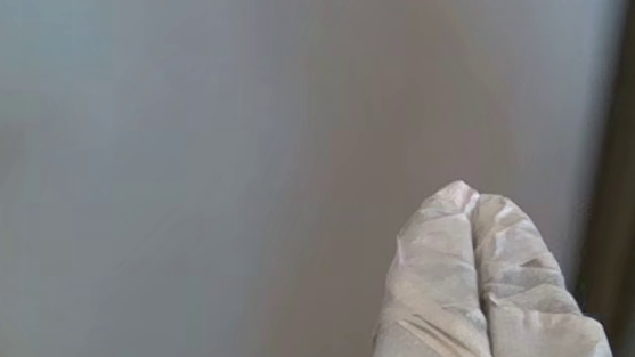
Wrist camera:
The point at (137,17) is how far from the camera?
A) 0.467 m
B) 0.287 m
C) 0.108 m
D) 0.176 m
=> B
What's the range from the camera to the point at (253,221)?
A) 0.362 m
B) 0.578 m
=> A
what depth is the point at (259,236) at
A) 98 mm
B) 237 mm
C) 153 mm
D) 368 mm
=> D
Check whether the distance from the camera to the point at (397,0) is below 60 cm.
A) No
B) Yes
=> B
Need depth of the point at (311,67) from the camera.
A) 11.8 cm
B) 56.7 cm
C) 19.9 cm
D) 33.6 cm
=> D
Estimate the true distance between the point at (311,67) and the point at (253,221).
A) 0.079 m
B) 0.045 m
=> A
